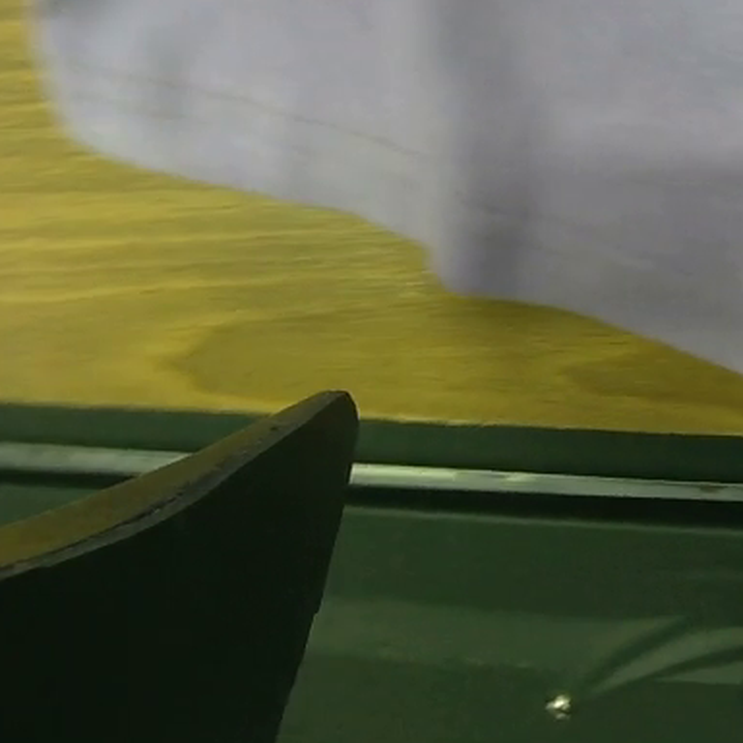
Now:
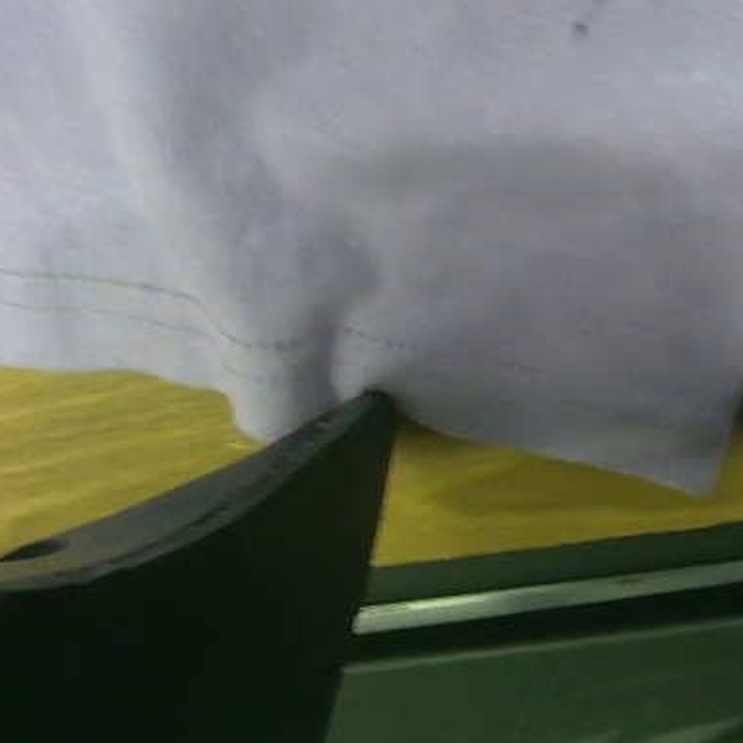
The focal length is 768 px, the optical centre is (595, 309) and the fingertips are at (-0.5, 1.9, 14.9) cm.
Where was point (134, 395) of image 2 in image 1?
[338, 234]
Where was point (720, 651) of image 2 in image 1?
out of view
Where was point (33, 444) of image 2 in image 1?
[244, 263]
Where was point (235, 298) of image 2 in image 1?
[458, 163]
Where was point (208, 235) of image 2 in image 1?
[446, 105]
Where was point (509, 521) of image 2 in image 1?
[628, 403]
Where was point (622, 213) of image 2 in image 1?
out of view
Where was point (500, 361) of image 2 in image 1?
[661, 259]
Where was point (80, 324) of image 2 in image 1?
[314, 163]
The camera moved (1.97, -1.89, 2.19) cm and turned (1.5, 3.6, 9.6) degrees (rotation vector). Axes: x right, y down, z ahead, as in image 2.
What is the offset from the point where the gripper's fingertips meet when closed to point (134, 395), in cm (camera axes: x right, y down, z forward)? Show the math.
Same point in image 1: (338, 234)
Lens distortion: small
With the camera's turn undone = (338, 234) rotated by (-1.5, -3.6, -9.6) degrees = (276, 302)
Parallax in x = 276 - 134 = 142 px
Pixels from centre = 276 - 595 = -319 px
Depth = (focal length * move right - pixels from centre * move ahead) / parallax = (768 * 1.97 - (-319) * 2.19) / 142 = (1512.96 - (-698.61)) / 142 = 2211.57 / 142 = 15.6 cm
Right of the camera = (x - centre x) * depth / focal length = (134 - 595) * 15.6 / 768 = -9.4 cm
Down from the camera = (y - centre y) * depth / focal length = (395 - 309) * 15.6 / 768 = 1.7 cm
Offset = (right, down, depth) - fingertips = (-9.4, 1.7, 15.6) - (-0.5, 1.9, 14.9) = (-8.9, -0.2, 0.7) cm
Is that point where the fingertips would close? no
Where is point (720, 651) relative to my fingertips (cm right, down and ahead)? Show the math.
Same point in image 1: out of view, so can't triangulate
Estimated depth ~ 18.6 cm
Right of the camera = (x - centre x) * depth / focal length = (720 - 595) * 18.6 / 768 = 3.0 cm
Down from the camera = (y - centre y) * depth / focal length = (651 - 309) * 18.6 / 768 = 8.3 cm
Offset = (right, down, depth) - fingertips = (3.0, 8.3, 18.6) - (-0.5, 1.9, 14.9) = (3.5, 6.4, 3.7) cm
Is that point where the fingertips would close? no
